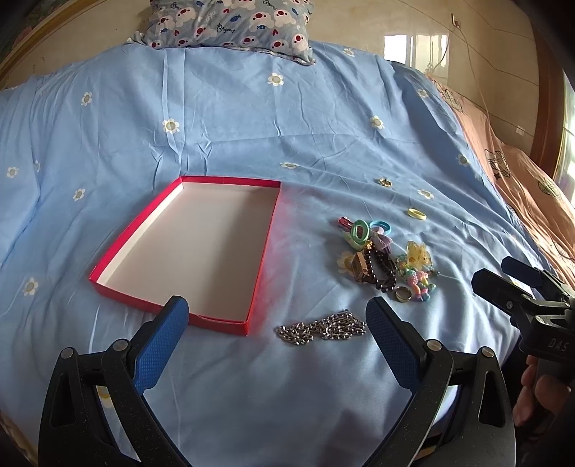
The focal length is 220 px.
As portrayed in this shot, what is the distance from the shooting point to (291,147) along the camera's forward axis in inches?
21.02

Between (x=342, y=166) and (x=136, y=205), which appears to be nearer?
(x=136, y=205)

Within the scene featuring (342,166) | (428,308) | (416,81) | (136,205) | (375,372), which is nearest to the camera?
(375,372)

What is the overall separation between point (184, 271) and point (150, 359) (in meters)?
0.205

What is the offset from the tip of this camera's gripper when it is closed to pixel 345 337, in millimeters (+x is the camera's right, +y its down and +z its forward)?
(66, 62, 59)

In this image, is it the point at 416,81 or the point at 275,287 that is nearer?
the point at 275,287

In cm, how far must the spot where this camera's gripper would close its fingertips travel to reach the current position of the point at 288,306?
10.1

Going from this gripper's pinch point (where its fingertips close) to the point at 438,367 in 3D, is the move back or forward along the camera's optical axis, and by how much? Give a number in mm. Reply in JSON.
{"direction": "back", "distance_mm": 80}

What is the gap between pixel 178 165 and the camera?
49.5cm

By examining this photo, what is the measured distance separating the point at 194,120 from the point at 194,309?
48.7 centimetres

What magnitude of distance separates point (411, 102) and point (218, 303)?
0.851m

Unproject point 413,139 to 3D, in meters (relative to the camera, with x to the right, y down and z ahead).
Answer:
(0.444, -0.318, 0.574)

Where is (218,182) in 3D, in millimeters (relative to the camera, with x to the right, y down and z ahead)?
(-113, -105, 411)

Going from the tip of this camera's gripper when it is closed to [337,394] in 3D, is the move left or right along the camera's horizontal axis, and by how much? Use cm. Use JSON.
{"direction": "right", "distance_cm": 5.0}

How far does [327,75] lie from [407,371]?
0.729 meters

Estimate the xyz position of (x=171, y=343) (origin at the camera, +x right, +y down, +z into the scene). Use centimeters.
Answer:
(-4.7, 4.8, 8.3)

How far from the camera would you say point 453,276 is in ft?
0.747

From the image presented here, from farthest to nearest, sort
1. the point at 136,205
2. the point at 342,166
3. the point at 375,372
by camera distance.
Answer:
the point at 342,166 > the point at 136,205 > the point at 375,372

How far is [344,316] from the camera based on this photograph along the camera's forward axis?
20.7cm

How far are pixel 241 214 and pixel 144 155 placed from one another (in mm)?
349

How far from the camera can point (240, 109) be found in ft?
1.714

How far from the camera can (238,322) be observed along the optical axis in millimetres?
183

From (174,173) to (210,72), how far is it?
0.307 meters

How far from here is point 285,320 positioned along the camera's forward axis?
0.692ft

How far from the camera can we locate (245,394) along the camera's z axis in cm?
14.9

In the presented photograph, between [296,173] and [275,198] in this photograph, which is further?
[296,173]

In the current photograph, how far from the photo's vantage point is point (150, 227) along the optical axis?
324 millimetres
